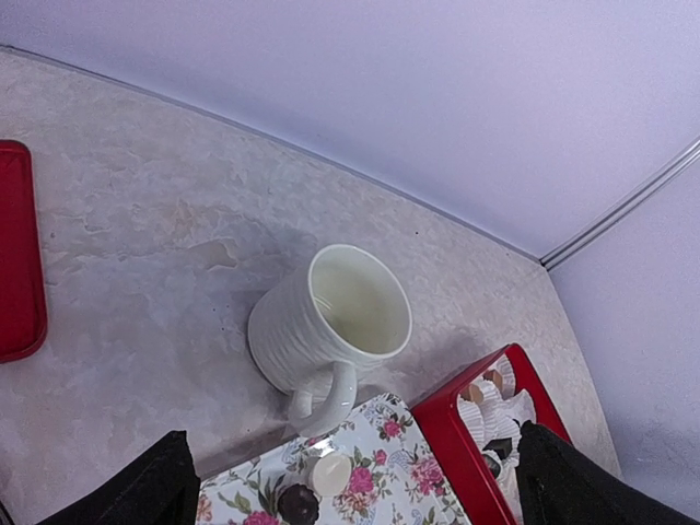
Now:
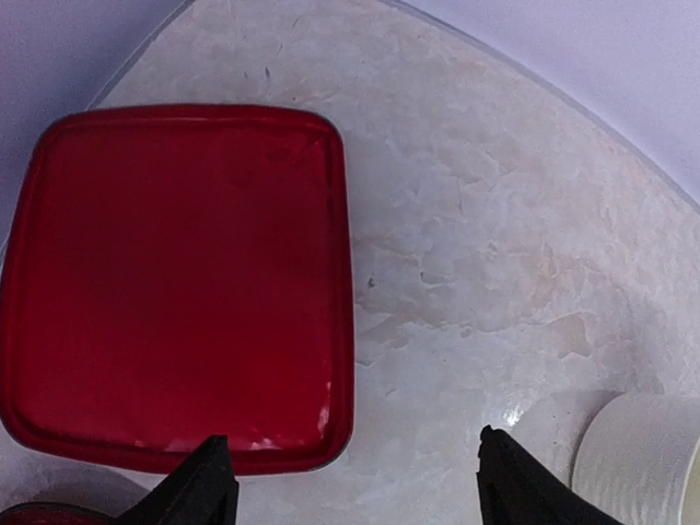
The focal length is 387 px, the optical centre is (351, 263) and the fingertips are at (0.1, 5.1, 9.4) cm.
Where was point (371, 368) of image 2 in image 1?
[58, 286]
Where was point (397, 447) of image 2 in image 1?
[88, 339]
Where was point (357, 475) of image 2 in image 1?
[63, 364]
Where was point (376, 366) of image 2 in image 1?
[62, 285]
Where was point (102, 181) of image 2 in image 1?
out of view
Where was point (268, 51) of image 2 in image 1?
out of view
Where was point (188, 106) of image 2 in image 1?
out of view
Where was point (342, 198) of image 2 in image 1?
[31, 187]
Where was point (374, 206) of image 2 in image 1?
[53, 191]
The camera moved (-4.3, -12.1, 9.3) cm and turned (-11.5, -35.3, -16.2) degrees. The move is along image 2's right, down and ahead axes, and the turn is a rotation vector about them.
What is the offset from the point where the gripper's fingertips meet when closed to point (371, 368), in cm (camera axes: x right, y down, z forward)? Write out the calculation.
Same point in image 1: (58, 286)
Lens distortion: large, but it has little effect on this depth
With the camera's turn undone = (58, 286) rotated by (11.5, 35.3, 16.2) degrees = (348, 172)
Parallax in y = 172 - 368 = -196 px
Pixels from centre = 172 - 263 = -91 px
Depth = (focal length × move down - pixels from centre × move ahead) / parallax = (387 × (-12.1) - (-91) × 9.3) / (-196) = (-4682.7 - (-846.3)) / (-196) = -3836.4 / (-196) = 19.6 cm
Right of the camera = (x - centre x) × depth / focal length = (371 - 351) × 19.6 / 387 = 1.0 cm
Down from the camera = (y - centre y) × depth / focal length = (368 - 263) × 19.6 / 387 = 5.3 cm
Offset = (right, down, depth) - fingertips = (1.0, 5.3, 19.6) - (0.1, 5.1, 9.4) = (0.9, 0.2, 10.2) cm
Between the fingers? no
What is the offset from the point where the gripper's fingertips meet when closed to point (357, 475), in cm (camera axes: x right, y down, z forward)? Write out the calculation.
Same point in image 1: (63, 364)
Lens distortion: too large to triangulate
Estimated depth ≈ 17.0 cm
Right of the camera ≈ 0.3 cm
Down from the camera ≈ 10.4 cm
Offset = (right, down, depth) - fingertips = (0.3, 10.4, 17.0) - (0.1, 5.1, 9.4) = (0.2, 5.3, 7.6) cm
Between the fingers? no
